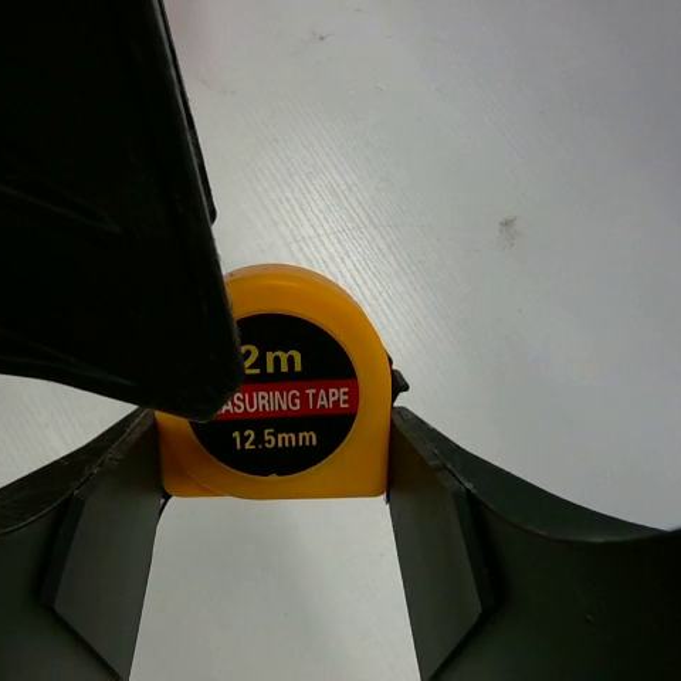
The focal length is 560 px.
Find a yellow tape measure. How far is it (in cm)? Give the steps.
Pixel: (301, 433)
Edges: (273, 266), (273, 498)
Apparent size = 498 - 266 = 232 px
Physical size ≈ 5.5 cm
Depth = focal length · physical size / apparent size = 560 · 5.5 / 232 = 13.3 cm
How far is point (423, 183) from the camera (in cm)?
37.9
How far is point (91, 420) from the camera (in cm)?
36.5
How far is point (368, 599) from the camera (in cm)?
33.6
